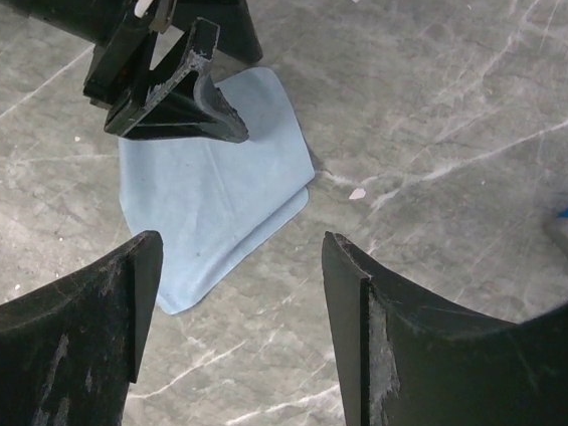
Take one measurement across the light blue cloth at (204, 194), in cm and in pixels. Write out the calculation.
Physical span ≈ 12.6 cm
Edge pixels: (145, 229), (303, 139)
Span in the image = √((303 - 145)² + (229 - 139)²) = 182 px
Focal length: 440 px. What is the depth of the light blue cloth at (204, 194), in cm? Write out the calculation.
Depth = focal length · physical span / span in the image = 440 · 12.6 / 182 = 30.5 cm
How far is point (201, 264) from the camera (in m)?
0.301
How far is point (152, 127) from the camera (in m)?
0.247
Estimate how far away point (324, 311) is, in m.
0.292
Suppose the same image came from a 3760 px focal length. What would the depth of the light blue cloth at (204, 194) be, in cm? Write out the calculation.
Depth = focal length · physical span / span in the image = 3760 · 12.6 / 182 = 260.3 cm
